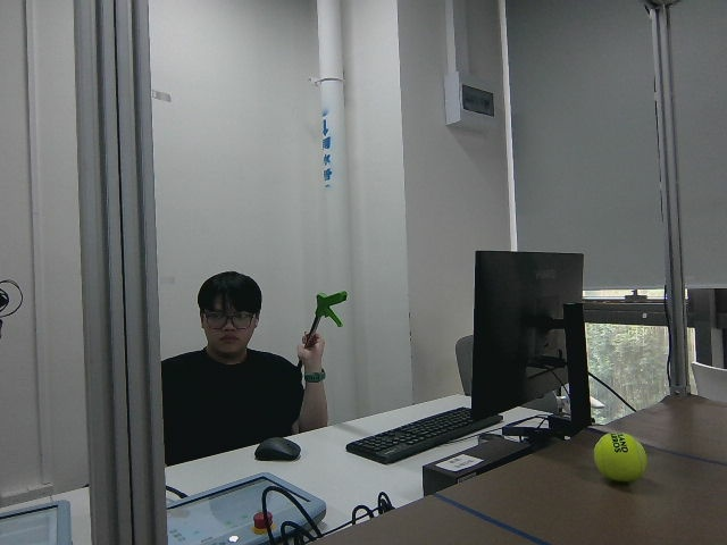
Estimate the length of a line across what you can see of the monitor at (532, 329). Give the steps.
True size ≈ 32.0 cm
Edge pixels: (531, 400), (534, 252)
Apparent size = √((534 − 531)² + (400 − 252)²) = 148 px
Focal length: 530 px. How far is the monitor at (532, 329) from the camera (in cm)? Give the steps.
Depth = focal length × true size / apparent size = 530 × 32.0 / 148 = 114.6 cm
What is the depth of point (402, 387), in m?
2.462
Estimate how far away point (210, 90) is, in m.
2.587
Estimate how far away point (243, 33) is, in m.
2.712
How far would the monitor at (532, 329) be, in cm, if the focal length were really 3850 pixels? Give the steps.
Depth = focal length × true size / apparent size = 3850 × 32.0 / 148 = 832.4 cm
